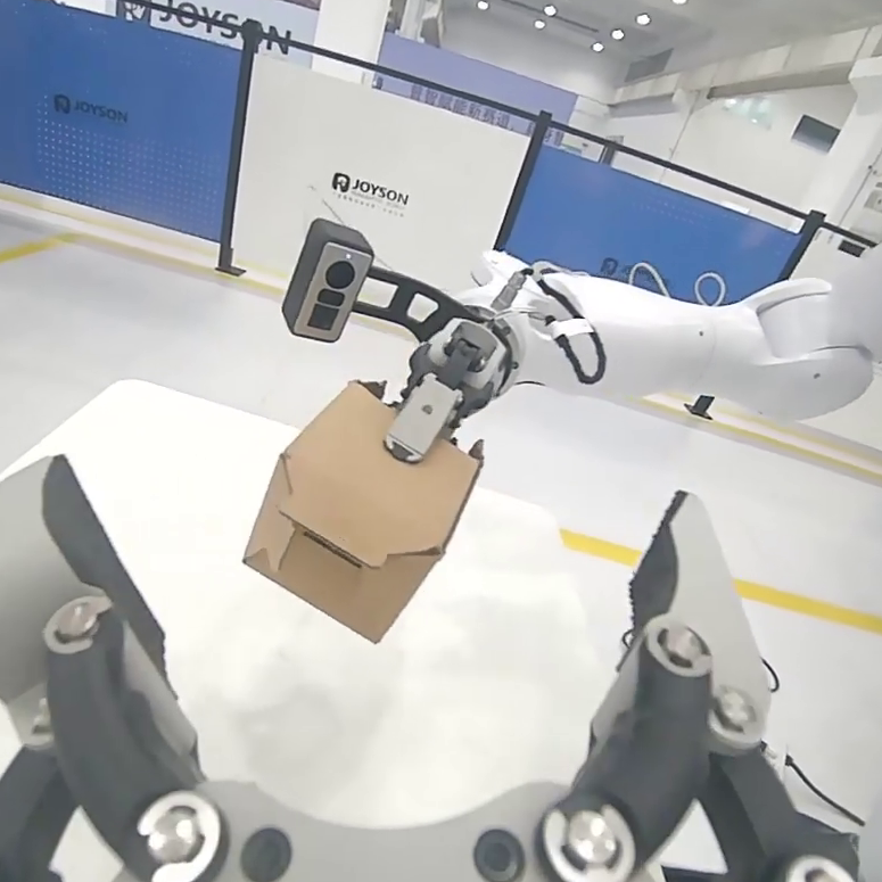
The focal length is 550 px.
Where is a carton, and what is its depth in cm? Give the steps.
Location: (361, 534)
Edges: (281, 454), (442, 555)
Size in the image = √((442 − 281)² + (555 − 454)²) = 190 px
Actual size ≈ 8.2 cm
Depth = focal length × actual size ÷ size in the image = 550 × 8.2 ÷ 190 = 23.7 cm
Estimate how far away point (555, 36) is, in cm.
544.0
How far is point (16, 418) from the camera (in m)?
1.52
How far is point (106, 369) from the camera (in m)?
1.87
